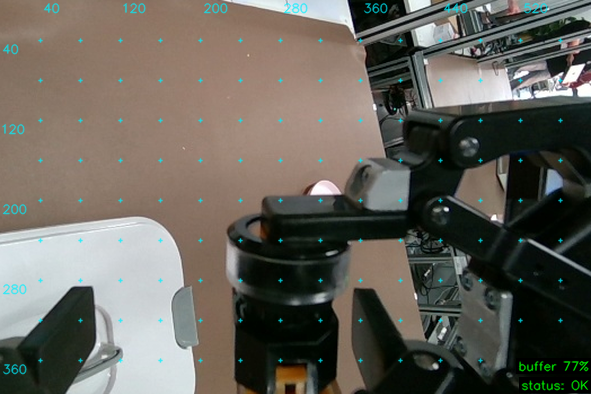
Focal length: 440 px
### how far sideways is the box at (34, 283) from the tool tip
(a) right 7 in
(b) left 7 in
(b)

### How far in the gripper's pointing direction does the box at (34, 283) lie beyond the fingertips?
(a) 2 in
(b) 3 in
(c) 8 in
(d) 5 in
(c)

